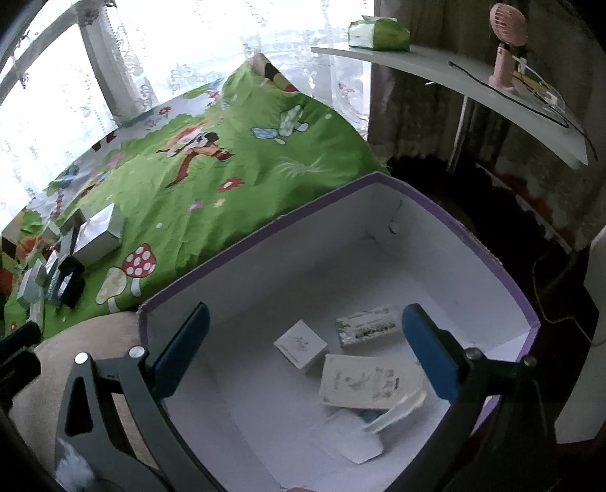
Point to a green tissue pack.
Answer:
(378, 34)

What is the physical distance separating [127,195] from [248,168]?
246 millimetres

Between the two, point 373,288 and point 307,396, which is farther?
point 373,288

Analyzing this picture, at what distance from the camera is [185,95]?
21.42 inches

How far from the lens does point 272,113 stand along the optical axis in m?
0.351

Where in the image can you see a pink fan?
[506,41]

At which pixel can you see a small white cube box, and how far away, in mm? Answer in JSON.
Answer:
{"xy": [300, 344], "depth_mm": 213}

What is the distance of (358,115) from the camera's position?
2.977 ft

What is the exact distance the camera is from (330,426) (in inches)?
6.98

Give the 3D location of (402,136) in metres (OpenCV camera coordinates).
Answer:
(0.446, -0.462, 0.951)

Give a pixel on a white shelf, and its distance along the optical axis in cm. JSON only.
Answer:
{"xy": [473, 87], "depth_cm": 23.3}

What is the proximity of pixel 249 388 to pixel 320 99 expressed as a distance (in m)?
0.846

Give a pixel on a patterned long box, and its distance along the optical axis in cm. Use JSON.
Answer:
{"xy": [367, 325], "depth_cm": 23.1}

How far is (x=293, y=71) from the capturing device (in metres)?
0.604

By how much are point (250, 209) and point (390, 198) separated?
155 mm

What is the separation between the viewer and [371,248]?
31.3 centimetres

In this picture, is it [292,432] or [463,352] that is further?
[292,432]

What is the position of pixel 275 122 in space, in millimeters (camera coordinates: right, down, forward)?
(-51, -186, 349)

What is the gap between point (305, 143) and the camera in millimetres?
296

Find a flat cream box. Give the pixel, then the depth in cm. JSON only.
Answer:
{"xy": [367, 378], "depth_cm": 17.6}

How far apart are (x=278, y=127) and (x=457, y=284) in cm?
33.3

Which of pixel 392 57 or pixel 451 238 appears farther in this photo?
pixel 392 57

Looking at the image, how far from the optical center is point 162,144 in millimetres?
440
